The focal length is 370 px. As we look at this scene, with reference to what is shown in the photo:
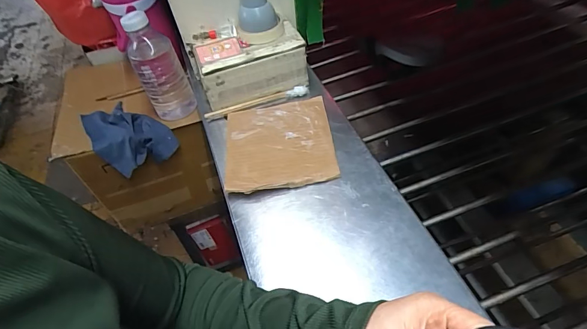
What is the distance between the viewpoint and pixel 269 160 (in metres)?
0.59

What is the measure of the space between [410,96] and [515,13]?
1.333 ft

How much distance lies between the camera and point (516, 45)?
0.82m

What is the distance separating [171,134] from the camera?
0.80 meters

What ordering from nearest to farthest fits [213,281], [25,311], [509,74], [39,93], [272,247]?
[25,311], [213,281], [272,247], [509,74], [39,93]

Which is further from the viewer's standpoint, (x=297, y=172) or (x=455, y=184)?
(x=455, y=184)

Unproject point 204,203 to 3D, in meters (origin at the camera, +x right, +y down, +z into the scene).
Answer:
(-0.241, 0.106, 1.018)

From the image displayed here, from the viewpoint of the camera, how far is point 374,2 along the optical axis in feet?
3.36

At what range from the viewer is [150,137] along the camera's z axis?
2.576 ft

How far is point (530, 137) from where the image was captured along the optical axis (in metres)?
0.92

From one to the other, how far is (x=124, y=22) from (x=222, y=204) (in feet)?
1.72

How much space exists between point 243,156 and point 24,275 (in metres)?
0.41

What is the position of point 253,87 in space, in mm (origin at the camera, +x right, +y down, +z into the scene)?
(-73, -140, 679)

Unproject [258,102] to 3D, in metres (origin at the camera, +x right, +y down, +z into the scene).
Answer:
(-0.064, -0.115, 0.696)

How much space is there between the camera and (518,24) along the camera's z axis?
34.02 inches

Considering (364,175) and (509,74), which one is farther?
(509,74)

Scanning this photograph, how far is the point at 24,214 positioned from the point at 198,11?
0.58 metres

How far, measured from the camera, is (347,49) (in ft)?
2.84

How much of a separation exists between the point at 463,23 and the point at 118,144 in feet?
2.63

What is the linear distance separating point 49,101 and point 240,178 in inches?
89.26

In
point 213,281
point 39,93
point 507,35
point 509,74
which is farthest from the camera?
point 39,93

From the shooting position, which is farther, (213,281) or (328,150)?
(328,150)

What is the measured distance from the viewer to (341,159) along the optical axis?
0.59 m
